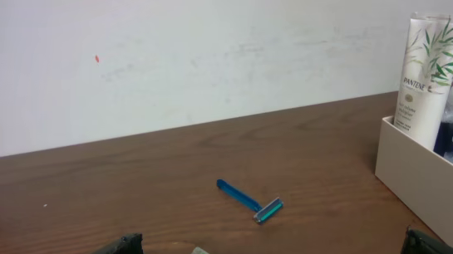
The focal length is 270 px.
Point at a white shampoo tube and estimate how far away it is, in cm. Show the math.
Pixel: (437, 30)
Endpoints: (402, 69), (450, 83)
Span in pixels = √((450 - 402)² + (83 - 69)²) = 50 px
Real span ≈ 5.1 cm
Distance = focal length × real span / span in pixels = 270 × 5.1 / 50 = 27.5 cm
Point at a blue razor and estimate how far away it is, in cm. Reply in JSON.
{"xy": [266, 212], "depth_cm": 33.7}
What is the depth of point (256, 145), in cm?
50.0
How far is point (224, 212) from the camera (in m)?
0.356
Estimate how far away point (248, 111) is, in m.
0.615
